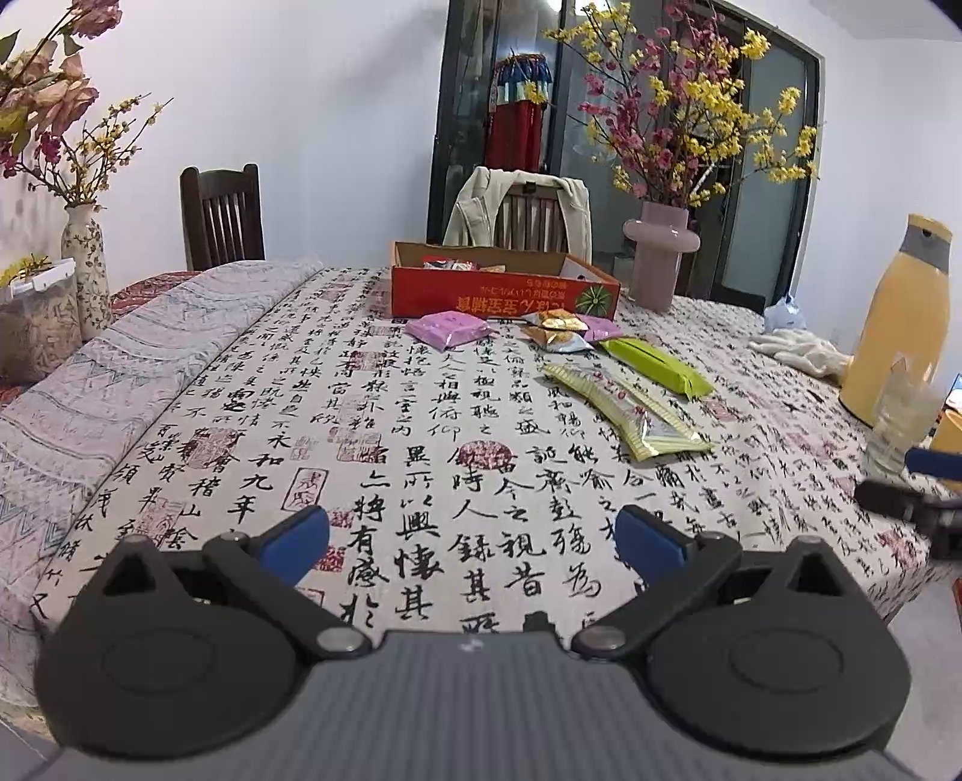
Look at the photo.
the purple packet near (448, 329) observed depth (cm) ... 50.2
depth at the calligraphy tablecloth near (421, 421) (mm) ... 360
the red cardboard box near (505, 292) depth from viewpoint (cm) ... 58.0
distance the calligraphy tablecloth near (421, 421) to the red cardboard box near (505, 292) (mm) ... 284
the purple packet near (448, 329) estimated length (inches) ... 3.4
